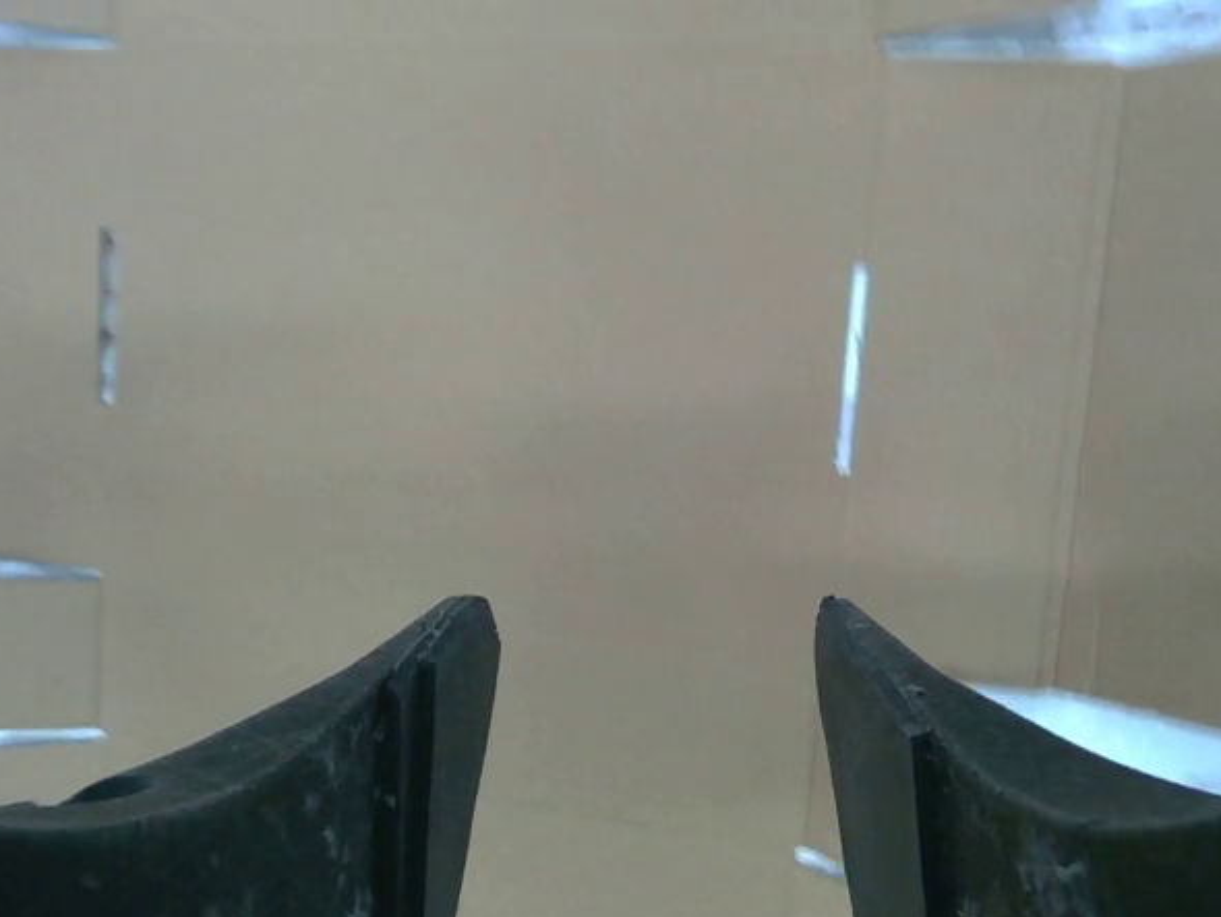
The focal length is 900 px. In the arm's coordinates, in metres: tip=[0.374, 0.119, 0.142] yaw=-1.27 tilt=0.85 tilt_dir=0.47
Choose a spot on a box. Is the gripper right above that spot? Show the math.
Box: at (328, 305)
Where the gripper would land: (750, 549)
Error right in the image ≈ -0.139 m
Error up in the image ≈ 0.080 m
Image right, in the arm's axes = (cos(yaw), sin(yaw)) = (cos(-1.27), sin(-1.27)) = (0.296, -0.955)
Image up, in the arm's axes = (-sin(yaw), cos(yaw)) = (0.955, 0.296)
Move = error right × image right + error up × image up = -0.139 × (0.296, -0.955) + 0.080 × (0.955, 0.296) = (0.035, 0.156) m
Goal = tip + move = (0.374, 0.119) + (0.035, 0.156) = (0.409, 0.275) m
Length of the move = √(0.035² + 0.156²) = 0.160 m
Lined up (within 0.02 m)? 0.160 ≥ 0.02, so no
